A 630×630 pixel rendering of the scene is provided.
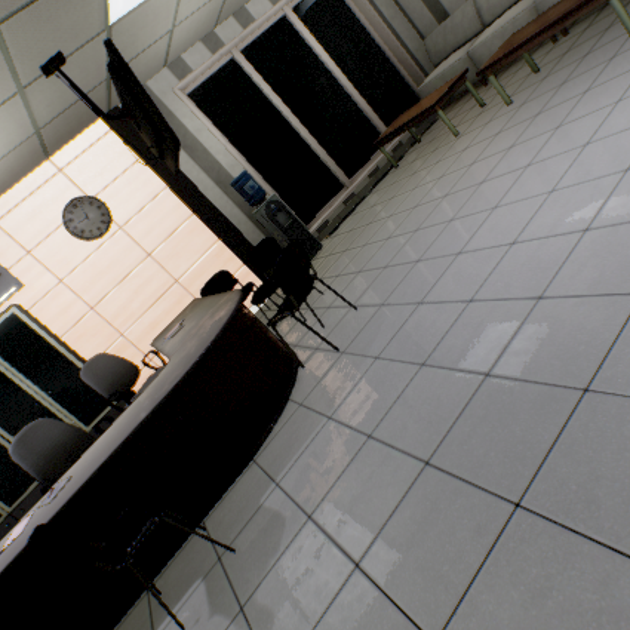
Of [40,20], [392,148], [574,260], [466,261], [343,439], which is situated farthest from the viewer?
[392,148]

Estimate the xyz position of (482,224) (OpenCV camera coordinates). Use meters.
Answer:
(1.24, -0.68, 3.49)

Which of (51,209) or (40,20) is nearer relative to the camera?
(40,20)

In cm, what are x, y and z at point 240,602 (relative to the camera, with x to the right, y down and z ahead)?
(-35, 136, 232)

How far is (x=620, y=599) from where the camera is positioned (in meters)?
1.24

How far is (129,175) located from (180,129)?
0.98 meters

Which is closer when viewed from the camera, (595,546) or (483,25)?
(595,546)

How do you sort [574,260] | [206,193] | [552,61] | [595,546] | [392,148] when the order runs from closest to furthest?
1. [595,546]
2. [574,260]
3. [552,61]
4. [206,193]
5. [392,148]

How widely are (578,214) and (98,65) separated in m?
4.77

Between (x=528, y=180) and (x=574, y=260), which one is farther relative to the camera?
(x=528, y=180)

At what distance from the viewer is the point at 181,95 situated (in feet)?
21.3

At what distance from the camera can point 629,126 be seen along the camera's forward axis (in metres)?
2.98

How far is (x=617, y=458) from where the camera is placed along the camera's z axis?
1.50 meters

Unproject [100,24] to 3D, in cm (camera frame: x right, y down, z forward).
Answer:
(-195, -265, 416)

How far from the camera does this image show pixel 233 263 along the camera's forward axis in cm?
682

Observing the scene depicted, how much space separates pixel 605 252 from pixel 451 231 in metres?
1.64

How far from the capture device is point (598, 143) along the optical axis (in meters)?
3.12

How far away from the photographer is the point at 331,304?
184 inches

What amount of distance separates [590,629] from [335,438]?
1.65m

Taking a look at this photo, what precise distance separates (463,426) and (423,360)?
66 centimetres

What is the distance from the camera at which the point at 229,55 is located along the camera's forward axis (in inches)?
273

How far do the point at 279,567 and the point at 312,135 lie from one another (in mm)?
6626

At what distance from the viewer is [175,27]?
5.56m
